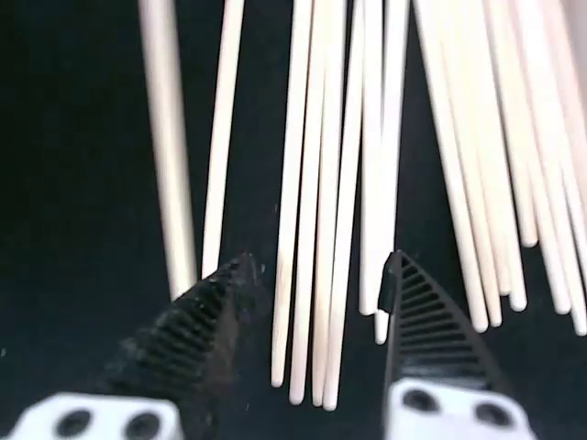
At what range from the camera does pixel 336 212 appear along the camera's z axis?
0.150 meters

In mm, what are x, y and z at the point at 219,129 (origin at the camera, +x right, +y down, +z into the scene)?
(-23, -28, 137)

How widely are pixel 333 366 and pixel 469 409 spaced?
0.094m

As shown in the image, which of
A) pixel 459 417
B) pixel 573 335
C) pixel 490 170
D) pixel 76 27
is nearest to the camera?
pixel 459 417

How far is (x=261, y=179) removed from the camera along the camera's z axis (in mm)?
144

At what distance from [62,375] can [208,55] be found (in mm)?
123

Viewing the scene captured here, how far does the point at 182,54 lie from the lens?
13.2cm

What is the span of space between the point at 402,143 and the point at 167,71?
83 millimetres

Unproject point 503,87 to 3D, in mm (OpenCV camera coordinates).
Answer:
(73, -43, 143)

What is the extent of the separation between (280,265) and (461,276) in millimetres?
72

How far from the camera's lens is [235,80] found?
136 millimetres

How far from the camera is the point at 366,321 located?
6.36 inches

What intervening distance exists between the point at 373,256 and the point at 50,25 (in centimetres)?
12.9

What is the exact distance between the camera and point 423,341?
0.092 metres

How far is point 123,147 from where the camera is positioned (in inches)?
5.34

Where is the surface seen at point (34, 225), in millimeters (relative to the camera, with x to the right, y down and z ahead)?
(-83, 4, 137)

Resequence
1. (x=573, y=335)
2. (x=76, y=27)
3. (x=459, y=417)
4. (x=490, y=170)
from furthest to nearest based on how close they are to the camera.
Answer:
(x=573, y=335), (x=490, y=170), (x=76, y=27), (x=459, y=417)

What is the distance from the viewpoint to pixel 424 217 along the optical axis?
155mm

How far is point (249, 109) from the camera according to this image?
13.8 centimetres

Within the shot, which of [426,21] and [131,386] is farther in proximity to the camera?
[426,21]

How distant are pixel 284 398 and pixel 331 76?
0.122m

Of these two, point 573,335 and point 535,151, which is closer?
point 535,151

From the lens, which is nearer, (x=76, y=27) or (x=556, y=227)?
(x=76, y=27)
